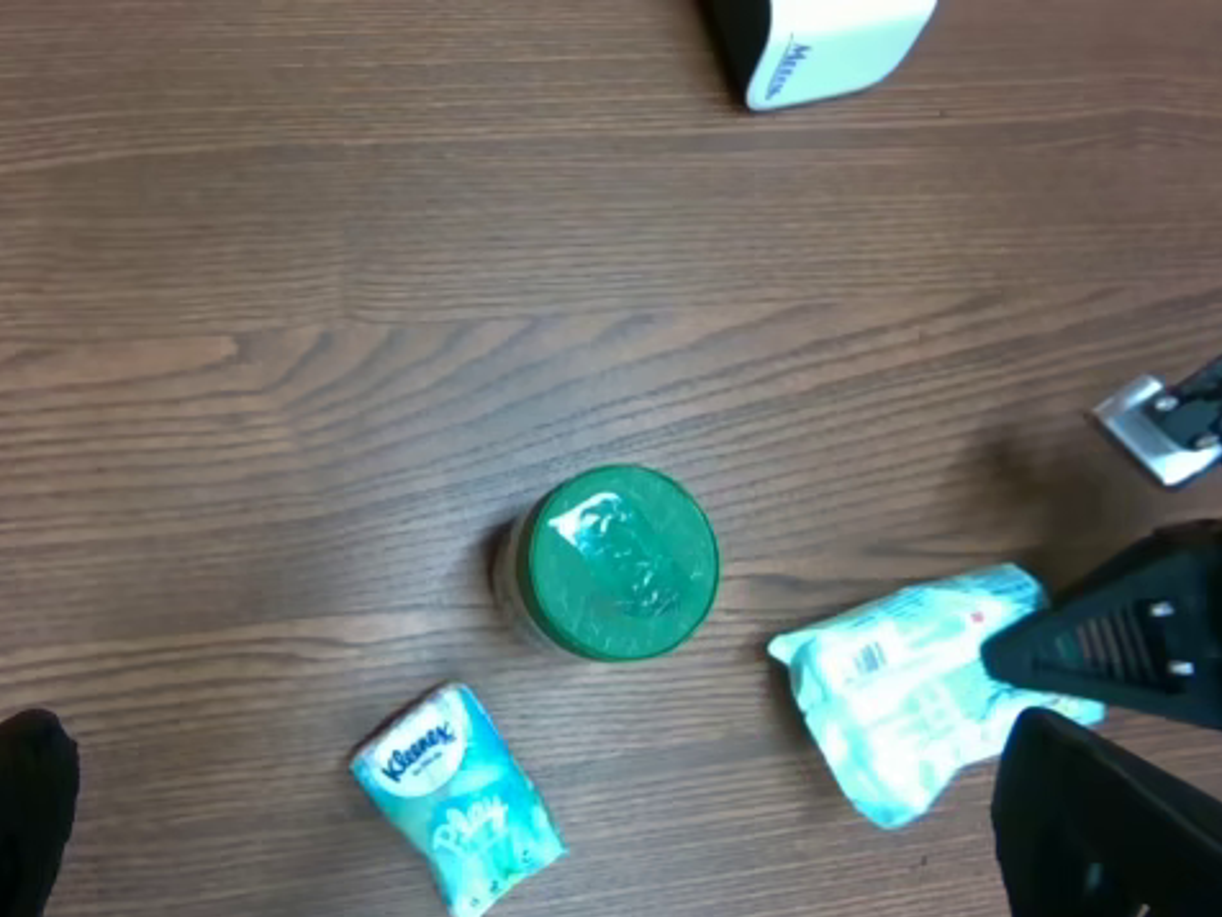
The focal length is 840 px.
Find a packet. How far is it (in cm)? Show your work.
Location: (442, 779)
Edges: (409, 837), (517, 763)
Size in the image = sqrt((517 - 409)**2 + (837 - 763)**2) = 131 px
Physical size ~ 4.6 cm
Distance from the camera = focal length * physical size / size in the image = 840 * 4.6 / 131 = 29.5 cm
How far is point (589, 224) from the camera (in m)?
0.391
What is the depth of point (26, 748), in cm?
8.4
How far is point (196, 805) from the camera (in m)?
0.317
